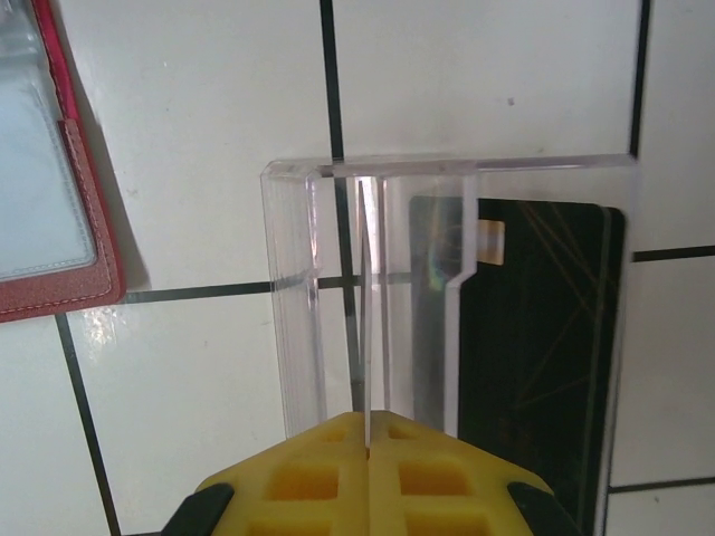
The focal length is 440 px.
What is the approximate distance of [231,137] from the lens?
14.0 cm

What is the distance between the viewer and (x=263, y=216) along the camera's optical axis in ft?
0.483

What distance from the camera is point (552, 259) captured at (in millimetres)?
100

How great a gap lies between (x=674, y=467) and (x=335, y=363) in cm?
14.9

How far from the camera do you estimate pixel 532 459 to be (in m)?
0.114

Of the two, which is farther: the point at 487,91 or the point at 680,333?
the point at 680,333

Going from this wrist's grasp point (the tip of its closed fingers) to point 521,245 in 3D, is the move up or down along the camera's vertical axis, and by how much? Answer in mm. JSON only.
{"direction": "up", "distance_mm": 41}

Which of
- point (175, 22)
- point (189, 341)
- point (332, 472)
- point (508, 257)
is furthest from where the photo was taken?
point (189, 341)

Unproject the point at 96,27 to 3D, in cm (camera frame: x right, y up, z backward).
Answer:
(-7.8, 7.3, -13.1)

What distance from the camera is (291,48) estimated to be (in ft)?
0.443

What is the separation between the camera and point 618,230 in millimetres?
88

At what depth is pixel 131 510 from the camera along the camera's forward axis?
0.172 m

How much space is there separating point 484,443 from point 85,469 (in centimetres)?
14.9

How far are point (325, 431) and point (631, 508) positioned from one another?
0.177m

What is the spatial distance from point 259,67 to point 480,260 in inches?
3.51

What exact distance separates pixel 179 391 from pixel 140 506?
5.4cm

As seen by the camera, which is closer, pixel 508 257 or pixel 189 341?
pixel 508 257

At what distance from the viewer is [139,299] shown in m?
0.152

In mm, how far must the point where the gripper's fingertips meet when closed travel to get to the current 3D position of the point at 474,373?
44

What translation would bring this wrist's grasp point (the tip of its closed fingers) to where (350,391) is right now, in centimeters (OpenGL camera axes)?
(-0.5, -1.0, -7.1)

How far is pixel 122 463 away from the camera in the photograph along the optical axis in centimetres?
16.7

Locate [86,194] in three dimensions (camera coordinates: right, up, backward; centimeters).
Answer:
(-8.8, 2.5, -14.2)

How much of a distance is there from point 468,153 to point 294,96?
0.059m

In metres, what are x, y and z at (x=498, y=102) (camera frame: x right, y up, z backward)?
(0.046, 0.055, -0.142)

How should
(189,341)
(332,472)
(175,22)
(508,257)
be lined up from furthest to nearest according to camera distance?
1. (189,341)
2. (175,22)
3. (508,257)
4. (332,472)

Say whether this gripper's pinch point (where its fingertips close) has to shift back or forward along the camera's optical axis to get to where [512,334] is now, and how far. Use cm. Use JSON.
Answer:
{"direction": "forward", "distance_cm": 1.9}
